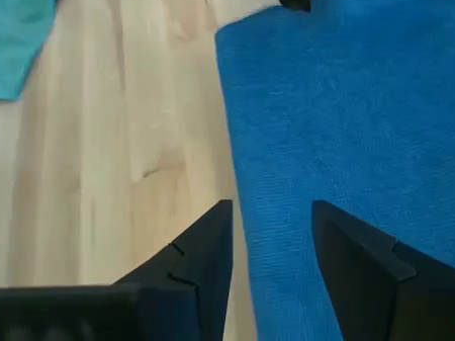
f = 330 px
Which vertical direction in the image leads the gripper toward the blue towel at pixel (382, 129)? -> up
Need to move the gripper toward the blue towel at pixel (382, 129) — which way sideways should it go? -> right
